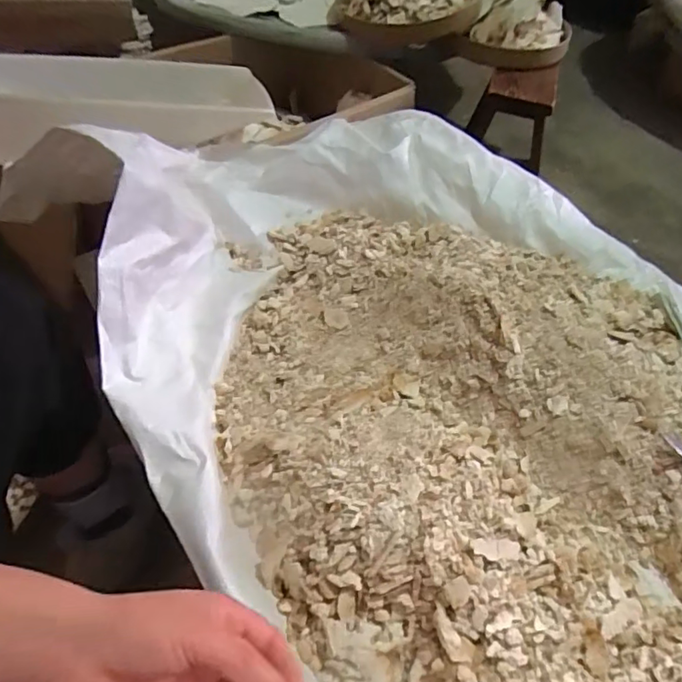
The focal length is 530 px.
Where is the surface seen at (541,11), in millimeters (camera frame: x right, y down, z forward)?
(431, -713, 1053)

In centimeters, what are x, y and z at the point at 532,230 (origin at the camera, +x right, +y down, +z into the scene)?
(24.8, -14.4, 65.2)

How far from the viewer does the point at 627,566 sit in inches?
17.08

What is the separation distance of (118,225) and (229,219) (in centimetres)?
18.2

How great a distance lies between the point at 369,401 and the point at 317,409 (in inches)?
1.97

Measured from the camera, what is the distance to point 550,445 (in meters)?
0.479

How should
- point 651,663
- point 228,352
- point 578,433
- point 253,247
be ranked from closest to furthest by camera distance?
point 651,663
point 578,433
point 228,352
point 253,247

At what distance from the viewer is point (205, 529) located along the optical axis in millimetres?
424

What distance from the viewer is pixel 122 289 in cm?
47.8

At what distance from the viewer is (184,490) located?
438mm

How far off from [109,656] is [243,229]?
0.454m

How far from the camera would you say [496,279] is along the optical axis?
0.574m

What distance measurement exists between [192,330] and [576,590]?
416 millimetres

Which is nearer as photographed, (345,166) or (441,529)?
(441,529)

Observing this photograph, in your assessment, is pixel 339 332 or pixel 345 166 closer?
pixel 339 332

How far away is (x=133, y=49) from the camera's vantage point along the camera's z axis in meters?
1.153

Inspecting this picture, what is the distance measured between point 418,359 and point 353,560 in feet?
0.710

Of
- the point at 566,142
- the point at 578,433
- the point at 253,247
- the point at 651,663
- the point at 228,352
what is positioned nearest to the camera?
the point at 651,663

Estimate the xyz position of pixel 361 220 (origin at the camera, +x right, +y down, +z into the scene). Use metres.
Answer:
(0.028, -0.158, 0.676)

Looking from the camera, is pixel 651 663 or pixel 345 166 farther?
pixel 345 166

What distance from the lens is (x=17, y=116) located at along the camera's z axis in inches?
24.67

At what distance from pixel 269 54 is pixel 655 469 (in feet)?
3.501

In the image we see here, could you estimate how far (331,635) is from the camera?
1.255 ft
